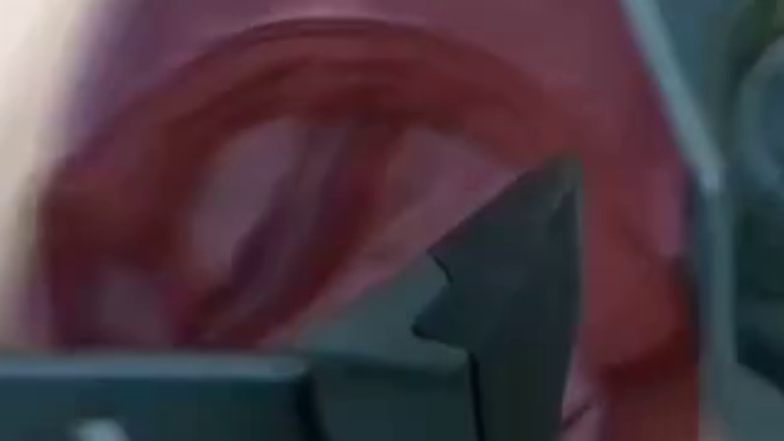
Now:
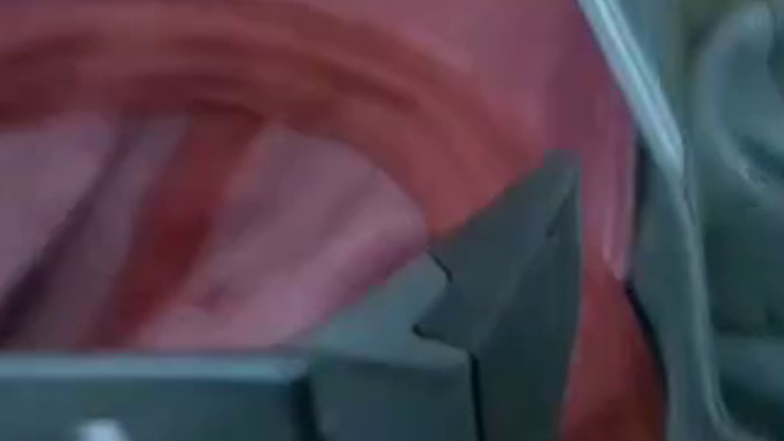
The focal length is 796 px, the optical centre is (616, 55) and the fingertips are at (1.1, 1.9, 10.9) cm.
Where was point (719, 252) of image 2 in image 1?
[749, 237]
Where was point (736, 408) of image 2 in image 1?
[755, 363]
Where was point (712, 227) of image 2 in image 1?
[744, 218]
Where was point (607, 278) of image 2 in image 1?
[657, 258]
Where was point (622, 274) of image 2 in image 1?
[673, 252]
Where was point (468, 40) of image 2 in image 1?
[559, 62]
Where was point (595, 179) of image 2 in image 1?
[658, 176]
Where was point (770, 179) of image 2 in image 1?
out of view
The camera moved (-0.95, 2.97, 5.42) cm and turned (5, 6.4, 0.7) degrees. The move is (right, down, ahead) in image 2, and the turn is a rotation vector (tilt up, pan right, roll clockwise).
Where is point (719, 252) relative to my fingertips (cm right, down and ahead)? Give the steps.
In image 1: (749, 237)
Lens distortion: small
With the camera's turn undone = (749, 237) rotated by (-5, -6.4, -0.7) degrees = (664, 308)
Parallax in y = 308 - 252 = 56 px
Pixels from centre = 308 - 55 = 253 px
Depth = (focal length · move down - pixels from centre · move ahead) / parallax = (796 · 2.97 - 253 · 5.42) / 56 = (2364.12 - 1371.26) / 56 = 992.86 / 56 = 17.7 cm
Right of the camera = (x - centre x) · depth / focal length = (719 - 616) · 17.7 / 796 = 2.3 cm
Down from the camera = (y - centre y) · depth / focal length = (252 - 55) · 17.7 / 796 = 4.4 cm
Offset = (right, down, depth) - fingertips = (2.3, 4.4, 17.7) - (1.1, 1.9, 10.9) = (1.2, 2.5, 6.8) cm
If I closed now, would that point be between the fingertips? no
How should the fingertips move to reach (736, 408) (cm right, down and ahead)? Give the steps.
In image 1: (755, 363)
Lens distortion: small
With the camera's turn undone = (755, 363) rotated by (-5, -6.4, -0.7) degrees = (673, 440)
Parallax in x = 673 - 736 = -63 px
Pixels from centre = 673 - 616 = 57 px
Depth = (focal length · move right - pixels from centre · move ahead) / parallax = (796 · (-0.95) - 57 · 5.42) / (-63) = (-756.2 - 308.94) / (-63) = -1065.14 / (-63) = 16.9 cm
Right of the camera = (x - centre x) · depth / focal length = (736 - 616) · 16.9 / 796 = 2.5 cm
Down from the camera = (y - centre y) · depth / focal length = (408 - 55) · 16.9 / 796 = 7.5 cm
Offset = (right, down, depth) - fingertips = (2.5, 7.5, 16.9) - (1.1, 1.9, 10.9) = (1.4, 5.6, 6.0) cm
If I closed now, would that point be between the fingertips? no
